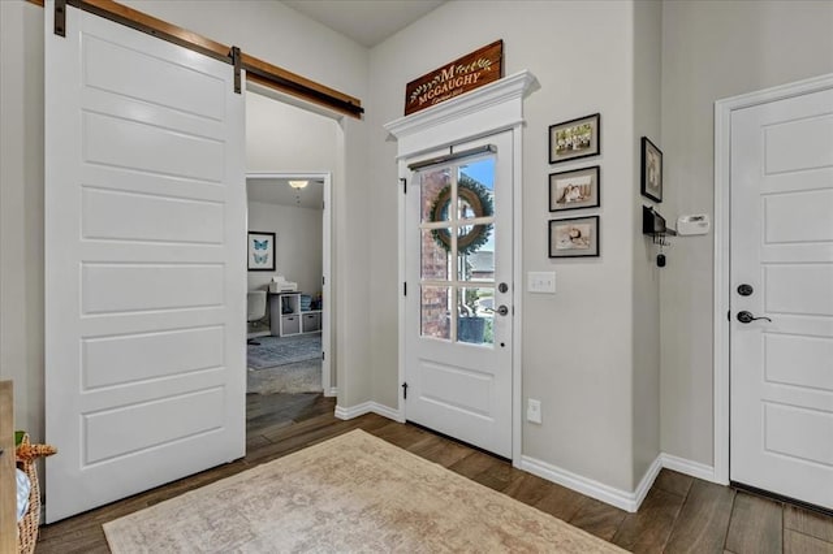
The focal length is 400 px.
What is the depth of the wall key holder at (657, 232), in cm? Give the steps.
Edge pixels: (642, 205), (666, 263)
Physical span ≈ 33.1 cm
Apparent span = √((666 − 642)² + (263 − 205)²) = 63 px
Depth = focal length × physical span / apparent span = 400 × 33.1 / 63 = 210.2 cm
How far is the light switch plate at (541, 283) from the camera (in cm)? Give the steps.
Edge pixels: (527, 282), (556, 282)
Physical span ≈ 16.7 cm
Apparent span = 556 − 527 = 29 px
Depth = focal length × physical span / apparent span = 400 × 16.7 / 29 = 230.3 cm
